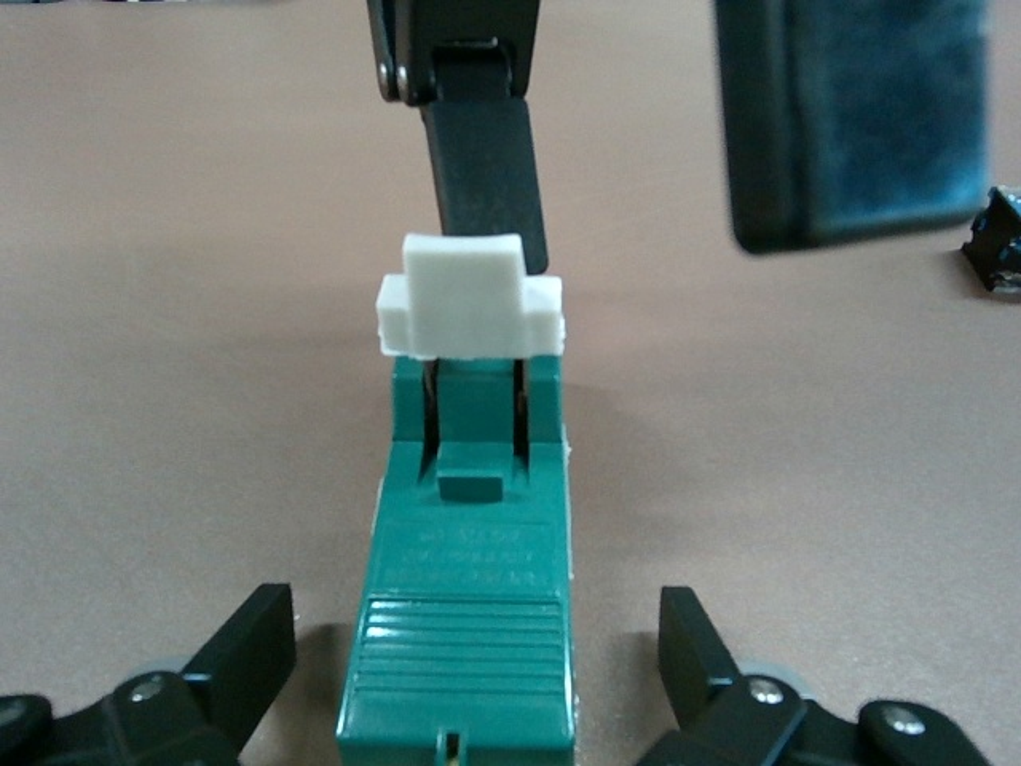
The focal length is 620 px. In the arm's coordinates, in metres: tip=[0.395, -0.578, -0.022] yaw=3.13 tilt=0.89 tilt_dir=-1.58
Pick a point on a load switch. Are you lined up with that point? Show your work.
Load switch: at (463, 592)
Going straight down, the gripper lands at: (476, 623)
Offset right in the image ~ 0.000 m
Offset up in the image ~ -0.015 m (as if seen from straight overhead; perspective puts the point's pixel above the landing spot)
Image right, in the arm's axes = (cos(yaw), sin(yaw)) = (cos(3.13), sin(3.13)) = (-1.000, 0.012)
Image up, in the arm's axes = (-sin(yaw), cos(yaw)) = (-0.012, -1.000)
Move = offset right * image right + offset up * image up = 0.000 * (-1.000, 0.012) + (-0.015) * (-0.012, -1.000) = (0.000, 0.015) m
New position = tip + move = (0.395, -0.578) + (0.000, 0.015) = (0.395, -0.563) m
Distance to move = sqrt(0.000**2 + 0.015**2) = 0.015 m
Lined up (within 0.02 m)? 0.015 < 0.02, so yes
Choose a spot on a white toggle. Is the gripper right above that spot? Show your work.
White toggle: at (468, 305)
Going straight down, the gripper lands at: (476, 623)
Offset right in the image ~ 0.002 m
Offset up in the image ~ 0.031 m
Image right, in the arm's axes = (cos(yaw), sin(yaw)) = (cos(3.13), sin(3.13)) = (-1.000, 0.012)
Image up, in the arm's axes = (-sin(yaw), cos(yaw)) = (-0.012, -1.000)
Move = offset right * image right + offset up * image up = 0.002 * (-1.000, 0.012) + 0.031 * (-0.012, -1.000) = (-0.002, -0.031) m
New position = tip + move = (0.395, -0.578) + (-0.002, -0.031) = (0.393, -0.609) m
Distance to move = sqrt((-0.002)**2 + (-0.031)**2) = 0.031 m
Lined up (within 0.02 m)? 0.031 >= 0.02, so no
